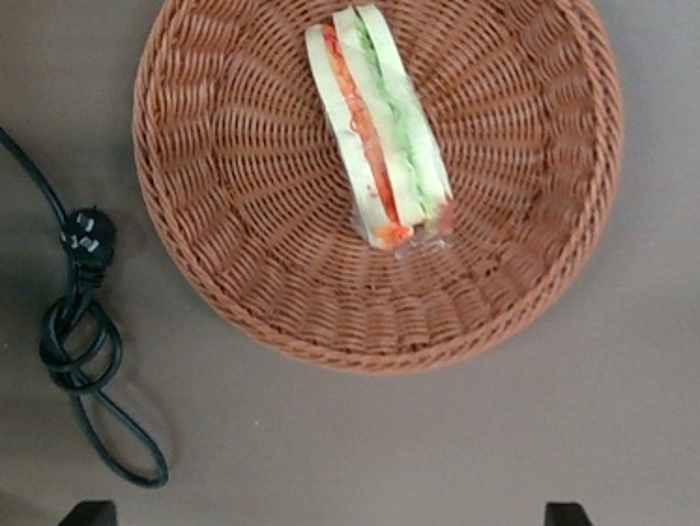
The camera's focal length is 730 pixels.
In this image, the depth of the spot at pixel (459, 350) is roughly 46.9 cm.
The spot at pixel (128, 429) is more remote from the camera than the spot at pixel (639, 111) by 11.0 cm.
From the look of it, the spot at pixel (175, 135) is 46.3 cm from the camera.
The camera sees the spot at pixel (568, 403) at a depth of 53.5 cm.
Measured from the camera, the spot at pixel (612, 309) is 50.9 cm away.
The distance of the spot at pixel (639, 111) from the spot at pixel (459, 350) is about 19.6 cm.
From where the picture was taken, the spot at pixel (375, 231) is about 38.5 cm away.
